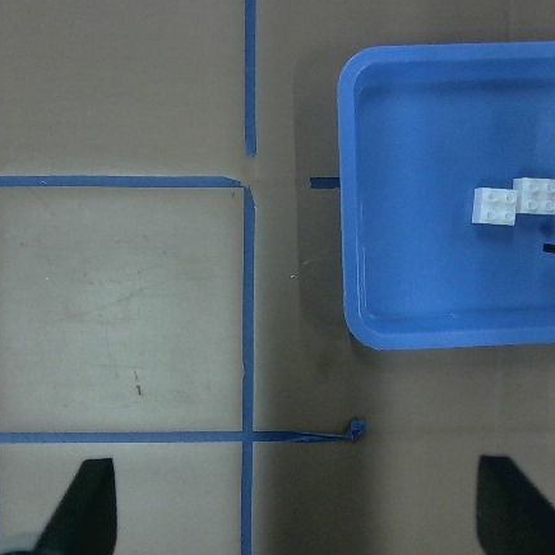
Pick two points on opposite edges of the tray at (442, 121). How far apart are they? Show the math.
Real size ≈ 26.2 cm
Edges: (497, 43), (505, 343)
Size in the image = √((505 − 497)² + (343 − 43)²) = 300 px
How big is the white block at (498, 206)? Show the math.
Real size ≈ 3.6 cm
Edges: (474, 205), (516, 207)
Size in the image = √((516 − 474)² + (207 − 205)²) = 42 px
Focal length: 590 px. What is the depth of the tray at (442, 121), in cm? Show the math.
Distance = focal length × real size / size in the image = 590 × 26.2 / 300 = 51.5 cm
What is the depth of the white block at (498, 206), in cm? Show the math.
Distance = focal length × real size / size in the image = 590 × 3.6 / 42 = 50.6 cm
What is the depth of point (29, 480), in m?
0.556
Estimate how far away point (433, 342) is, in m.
0.525
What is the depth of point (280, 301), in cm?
55.0
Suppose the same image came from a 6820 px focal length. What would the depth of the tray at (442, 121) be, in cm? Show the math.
Distance = focal length × real size / size in the image = 6820 × 26.2 / 300 = 595.6 cm
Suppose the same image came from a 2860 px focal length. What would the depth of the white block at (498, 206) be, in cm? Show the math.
Distance = focal length × real size / size in the image = 2860 × 3.6 / 42 = 245.1 cm
